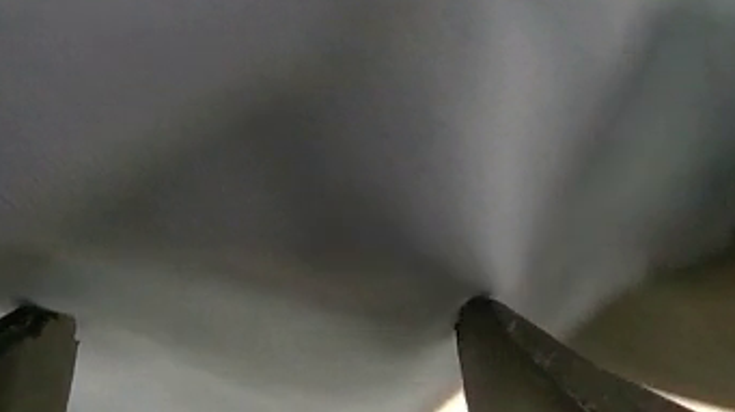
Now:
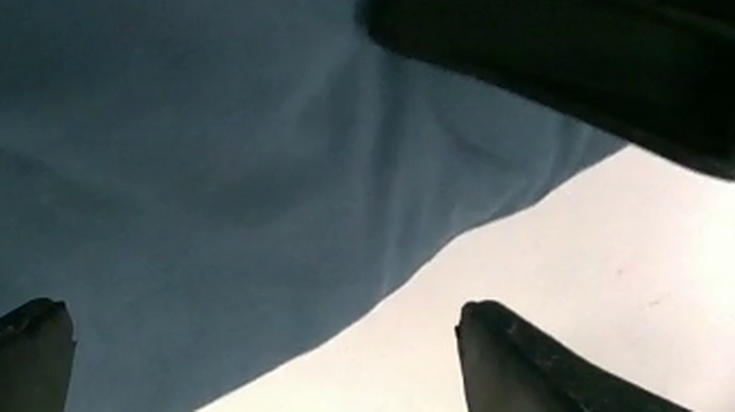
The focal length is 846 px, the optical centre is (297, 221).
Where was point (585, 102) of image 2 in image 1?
moved
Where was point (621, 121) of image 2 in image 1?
moved
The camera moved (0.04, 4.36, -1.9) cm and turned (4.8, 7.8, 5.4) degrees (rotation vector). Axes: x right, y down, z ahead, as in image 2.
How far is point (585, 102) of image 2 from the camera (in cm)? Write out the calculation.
Same point in image 1: it moved, so can't triangulate
Depth ≈ 15.8 cm
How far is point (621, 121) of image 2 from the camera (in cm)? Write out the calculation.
Same point in image 1: it moved, so can't triangulate
Depth ≈ 15.4 cm
